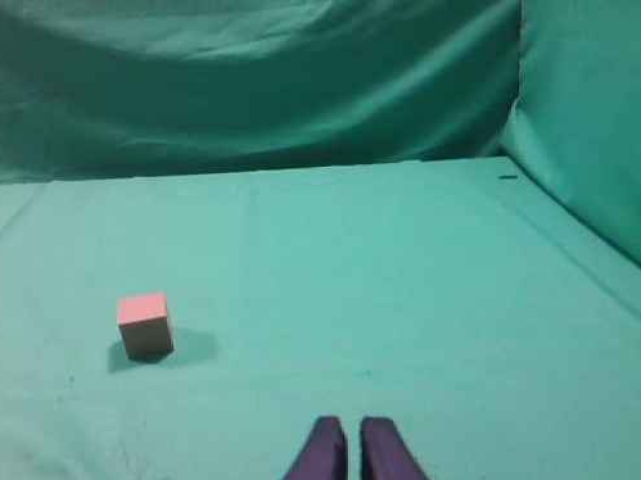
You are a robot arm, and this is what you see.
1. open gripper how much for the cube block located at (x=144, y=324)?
3.1 centimeters.
